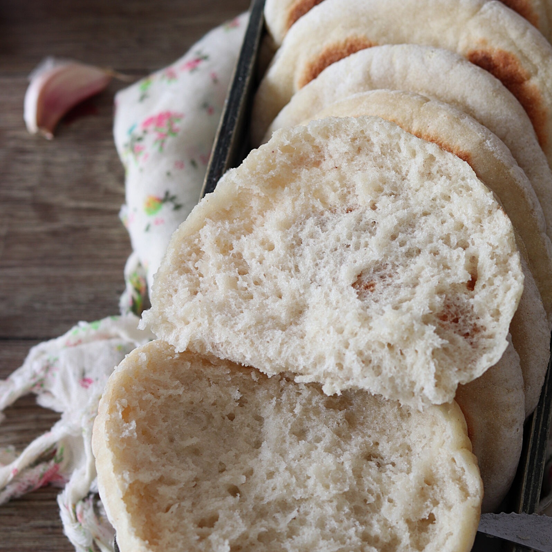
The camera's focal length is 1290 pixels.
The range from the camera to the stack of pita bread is 355 mm.
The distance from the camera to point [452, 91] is 388 mm.
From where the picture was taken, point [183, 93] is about 500 mm away.
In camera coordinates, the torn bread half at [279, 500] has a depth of 358 mm.
